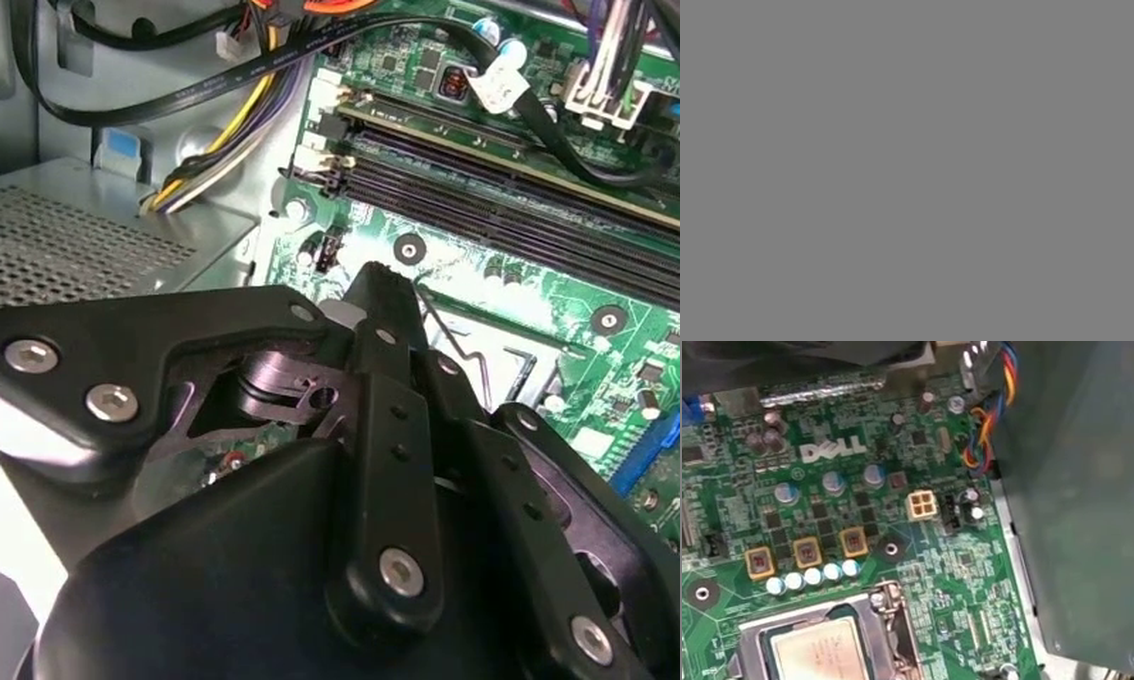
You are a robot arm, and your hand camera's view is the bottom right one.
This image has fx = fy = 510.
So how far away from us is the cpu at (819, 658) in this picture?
196 mm
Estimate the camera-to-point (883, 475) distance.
212 mm
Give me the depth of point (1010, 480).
224 mm
